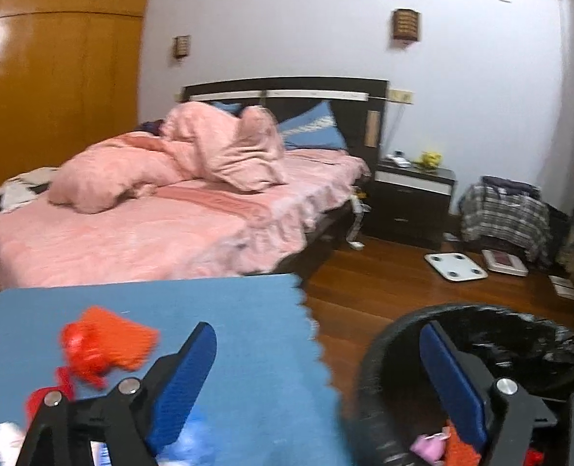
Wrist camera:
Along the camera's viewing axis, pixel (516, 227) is 146.9 centimetres out.
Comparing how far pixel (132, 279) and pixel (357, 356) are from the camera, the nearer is pixel (132, 279).
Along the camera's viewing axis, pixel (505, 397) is 5.2 centimetres out.
